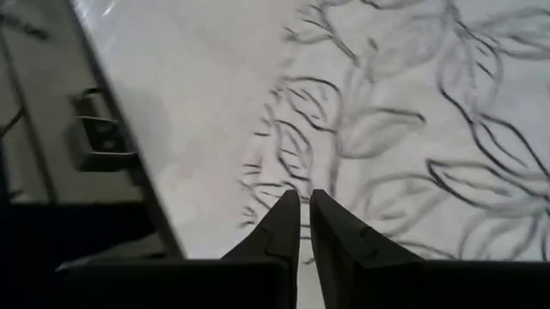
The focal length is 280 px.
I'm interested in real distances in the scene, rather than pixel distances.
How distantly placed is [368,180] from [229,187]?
118mm

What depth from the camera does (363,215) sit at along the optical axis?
19.3 centimetres

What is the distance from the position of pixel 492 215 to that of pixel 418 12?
5.43 inches

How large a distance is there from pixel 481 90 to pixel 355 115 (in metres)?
0.08

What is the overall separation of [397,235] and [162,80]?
0.862ft

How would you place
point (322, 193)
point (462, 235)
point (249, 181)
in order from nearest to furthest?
point (322, 193) < point (462, 235) < point (249, 181)

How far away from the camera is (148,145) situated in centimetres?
29.5

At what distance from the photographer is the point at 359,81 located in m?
0.20

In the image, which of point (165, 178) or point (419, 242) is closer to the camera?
point (419, 242)

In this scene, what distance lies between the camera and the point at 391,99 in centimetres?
19.0

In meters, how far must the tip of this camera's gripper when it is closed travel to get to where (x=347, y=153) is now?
0.10

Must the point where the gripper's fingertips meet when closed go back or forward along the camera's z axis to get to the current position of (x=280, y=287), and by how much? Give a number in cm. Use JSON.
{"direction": "back", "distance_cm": 7.4}

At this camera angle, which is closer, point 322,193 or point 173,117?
point 322,193

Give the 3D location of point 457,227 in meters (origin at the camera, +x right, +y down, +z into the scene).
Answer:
(0.111, 0.044, 0.168)

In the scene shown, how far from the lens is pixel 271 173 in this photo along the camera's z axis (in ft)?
0.75

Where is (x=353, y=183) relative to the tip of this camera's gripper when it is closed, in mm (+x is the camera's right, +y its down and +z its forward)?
(45, 1, 88)

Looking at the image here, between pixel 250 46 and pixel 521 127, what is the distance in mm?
202

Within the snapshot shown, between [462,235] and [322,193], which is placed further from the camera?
[462,235]

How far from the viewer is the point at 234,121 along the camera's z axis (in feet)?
0.81

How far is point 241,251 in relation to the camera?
2.39 inches

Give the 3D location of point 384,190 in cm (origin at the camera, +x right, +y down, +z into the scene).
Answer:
(7.4, 2.3, 18.8)

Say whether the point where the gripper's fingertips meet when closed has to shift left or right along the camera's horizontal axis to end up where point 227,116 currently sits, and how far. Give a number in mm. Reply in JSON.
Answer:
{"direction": "left", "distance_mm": 54}

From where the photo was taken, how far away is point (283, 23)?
23.1 cm

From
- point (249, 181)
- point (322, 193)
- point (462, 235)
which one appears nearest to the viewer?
point (322, 193)

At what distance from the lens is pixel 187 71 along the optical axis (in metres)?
0.28

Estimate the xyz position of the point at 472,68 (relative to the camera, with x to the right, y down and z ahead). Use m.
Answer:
(0.123, -0.055, 0.172)

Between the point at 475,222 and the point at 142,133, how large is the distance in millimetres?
304
